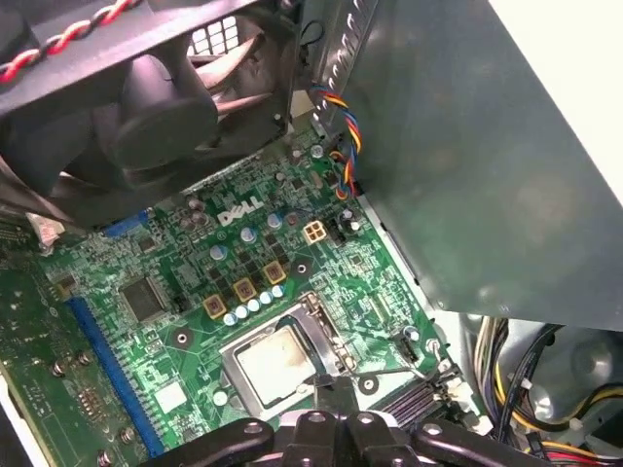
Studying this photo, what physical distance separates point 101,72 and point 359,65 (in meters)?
0.114

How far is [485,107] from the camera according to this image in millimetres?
112

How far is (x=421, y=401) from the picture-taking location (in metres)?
0.213

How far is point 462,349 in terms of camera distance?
234 millimetres

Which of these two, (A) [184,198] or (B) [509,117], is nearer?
(B) [509,117]

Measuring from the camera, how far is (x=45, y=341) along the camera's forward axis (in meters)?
0.159

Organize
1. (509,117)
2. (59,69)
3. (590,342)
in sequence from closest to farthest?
(59,69)
(509,117)
(590,342)

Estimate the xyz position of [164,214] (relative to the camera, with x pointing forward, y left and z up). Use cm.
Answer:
(21.6, 8.3, 1.3)

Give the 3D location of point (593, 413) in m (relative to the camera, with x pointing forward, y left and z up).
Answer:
(0.234, -0.173, -0.107)

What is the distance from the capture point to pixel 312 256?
222 mm

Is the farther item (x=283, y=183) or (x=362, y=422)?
(x=283, y=183)

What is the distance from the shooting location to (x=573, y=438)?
0.229 m

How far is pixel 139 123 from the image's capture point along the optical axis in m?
0.109

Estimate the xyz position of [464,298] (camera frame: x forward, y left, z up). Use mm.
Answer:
(190, -76, -30)

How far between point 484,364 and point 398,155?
13.1 cm

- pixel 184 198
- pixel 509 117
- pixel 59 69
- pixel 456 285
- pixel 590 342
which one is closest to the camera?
pixel 59 69

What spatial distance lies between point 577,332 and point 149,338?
26.1 centimetres

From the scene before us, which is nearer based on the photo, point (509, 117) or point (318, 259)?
point (509, 117)

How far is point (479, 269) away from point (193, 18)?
0.140m

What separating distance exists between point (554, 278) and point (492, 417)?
128mm

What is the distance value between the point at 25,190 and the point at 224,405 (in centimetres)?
14.3

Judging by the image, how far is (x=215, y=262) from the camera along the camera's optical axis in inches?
8.48

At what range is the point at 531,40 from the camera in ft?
0.305
